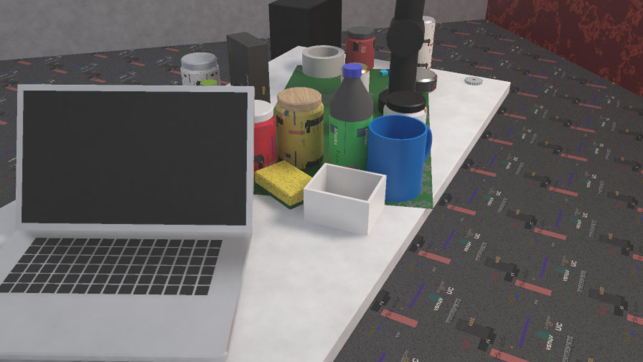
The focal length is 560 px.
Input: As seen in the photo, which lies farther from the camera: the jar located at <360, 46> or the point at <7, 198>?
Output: The point at <7, 198>
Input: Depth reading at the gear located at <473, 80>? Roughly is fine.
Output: Roughly 133cm
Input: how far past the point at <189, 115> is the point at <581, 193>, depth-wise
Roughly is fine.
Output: Roughly 160cm
